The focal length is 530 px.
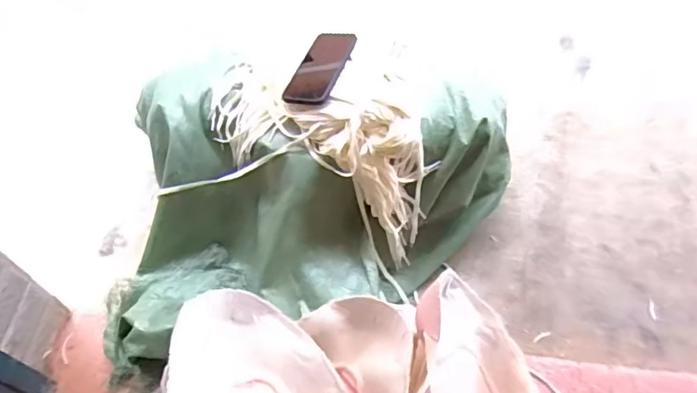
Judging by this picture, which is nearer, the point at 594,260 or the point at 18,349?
the point at 18,349

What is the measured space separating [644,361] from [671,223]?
0.313 m

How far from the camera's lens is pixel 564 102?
130.5cm

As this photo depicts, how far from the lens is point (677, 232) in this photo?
42.32 inches

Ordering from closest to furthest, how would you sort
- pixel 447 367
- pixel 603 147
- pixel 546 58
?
pixel 447 367 → pixel 603 147 → pixel 546 58

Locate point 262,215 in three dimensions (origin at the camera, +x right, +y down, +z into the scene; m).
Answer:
(-0.158, 0.035, 0.967)

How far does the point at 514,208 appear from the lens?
112.3 centimetres

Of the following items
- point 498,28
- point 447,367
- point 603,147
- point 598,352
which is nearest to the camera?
point 447,367

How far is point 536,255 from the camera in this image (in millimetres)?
1062

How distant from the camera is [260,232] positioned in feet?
3.188

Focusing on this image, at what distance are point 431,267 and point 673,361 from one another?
1.472 ft

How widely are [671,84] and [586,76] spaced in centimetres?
24.7

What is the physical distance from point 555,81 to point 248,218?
87.7 centimetres

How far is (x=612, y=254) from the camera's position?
1064 mm

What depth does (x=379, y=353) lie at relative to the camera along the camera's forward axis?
18.41 inches

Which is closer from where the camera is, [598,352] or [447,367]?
[447,367]

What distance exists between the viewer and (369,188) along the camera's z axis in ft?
2.902

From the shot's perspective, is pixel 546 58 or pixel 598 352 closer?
pixel 598 352

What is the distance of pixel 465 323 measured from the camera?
508mm

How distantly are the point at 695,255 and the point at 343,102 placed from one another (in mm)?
760

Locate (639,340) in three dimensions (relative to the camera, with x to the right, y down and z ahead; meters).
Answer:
(0.515, 0.256, 0.942)

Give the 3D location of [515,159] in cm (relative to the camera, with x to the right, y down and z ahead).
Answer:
(38.2, -8.6, 121.7)

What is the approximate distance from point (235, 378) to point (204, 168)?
58.0 cm
